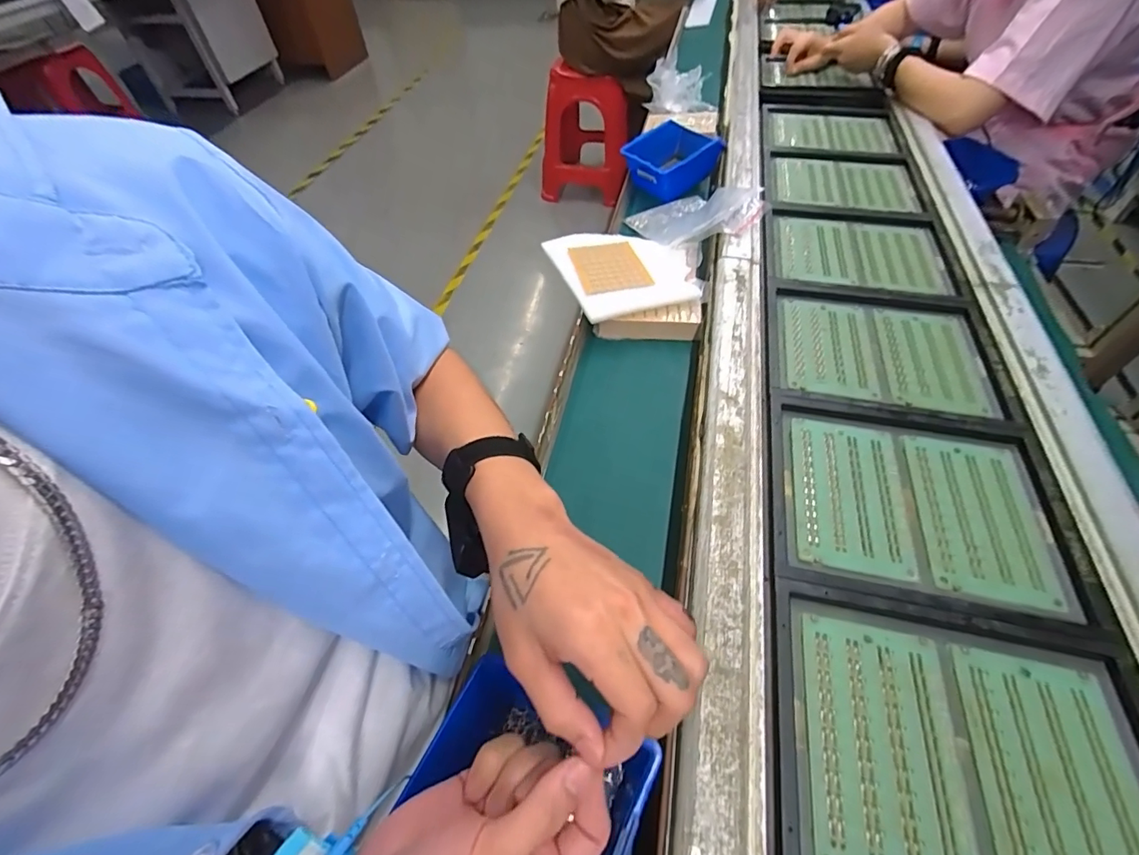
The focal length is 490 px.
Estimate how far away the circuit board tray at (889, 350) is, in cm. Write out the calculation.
Opposite edges: (778, 347), (987, 372)
Actual size ≈ 21.6 cm
Size in pixels = √((987 - 778)² + (372 - 347)²) = 210 px
Depth = focal length × actual size / size in pixels = 490 × 21.6 / 210 = 50.4 cm
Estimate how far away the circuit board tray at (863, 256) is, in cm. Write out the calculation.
Opposite edges: (773, 248), (945, 263)
Actual size ≈ 21.4 cm
Size in pixels = √((945 - 773)² + (263 - 248)²) = 173 px
Depth = focal length × actual size / size in pixels = 490 × 21.4 / 173 = 60.6 cm
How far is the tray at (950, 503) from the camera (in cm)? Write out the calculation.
Opposite edges: (781, 411), (1087, 619)
Actual size ≈ 30.0 cm
Size in pixels = √((1087 - 781)² + (619 - 411)²) = 370 px
Depth = focal length × actual size / size in pixels = 490 × 30.0 / 370 = 39.7 cm
